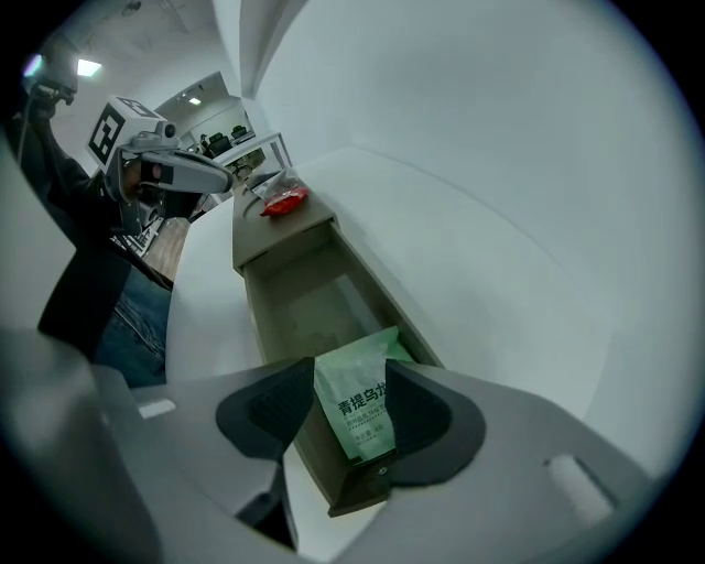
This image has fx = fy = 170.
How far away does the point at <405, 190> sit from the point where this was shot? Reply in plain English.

285 mm or so.

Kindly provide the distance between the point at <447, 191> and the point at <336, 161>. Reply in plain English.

321 mm

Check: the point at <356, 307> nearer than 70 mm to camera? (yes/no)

no

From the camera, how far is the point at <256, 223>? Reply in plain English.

It's 181 mm away.

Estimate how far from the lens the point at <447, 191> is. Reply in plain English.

That's 268 mm.

